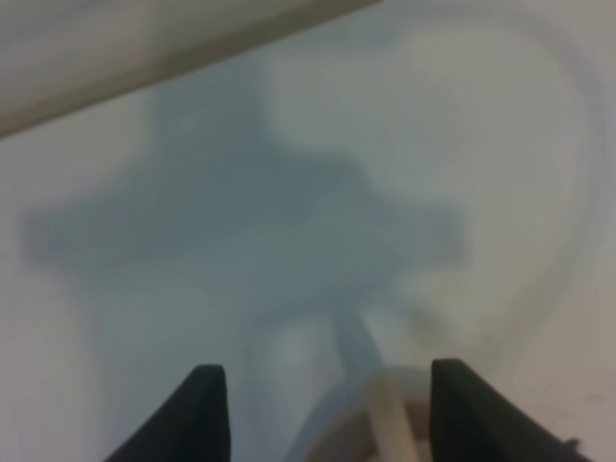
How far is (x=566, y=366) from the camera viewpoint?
0.25m

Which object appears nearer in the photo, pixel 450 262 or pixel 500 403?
pixel 500 403

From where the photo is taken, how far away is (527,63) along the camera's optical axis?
272mm

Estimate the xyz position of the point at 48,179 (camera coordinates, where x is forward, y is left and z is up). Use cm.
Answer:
(27.4, 12.3, 2.6)

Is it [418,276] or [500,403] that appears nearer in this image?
[500,403]

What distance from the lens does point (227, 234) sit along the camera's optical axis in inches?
10.48

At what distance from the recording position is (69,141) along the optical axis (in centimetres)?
27.6

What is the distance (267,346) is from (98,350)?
0.244 feet

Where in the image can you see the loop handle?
[386,413]

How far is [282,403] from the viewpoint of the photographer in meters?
0.25

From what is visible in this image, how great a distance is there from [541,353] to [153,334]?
16.8 centimetres

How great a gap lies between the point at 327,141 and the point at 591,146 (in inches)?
4.66

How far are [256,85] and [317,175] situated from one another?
5.3 cm

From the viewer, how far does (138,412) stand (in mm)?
254

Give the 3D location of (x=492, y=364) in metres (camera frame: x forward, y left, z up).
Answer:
(0.250, -0.076, -0.055)

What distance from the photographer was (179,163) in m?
0.27

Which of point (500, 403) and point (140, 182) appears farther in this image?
point (140, 182)

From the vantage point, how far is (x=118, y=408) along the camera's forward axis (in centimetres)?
25.5
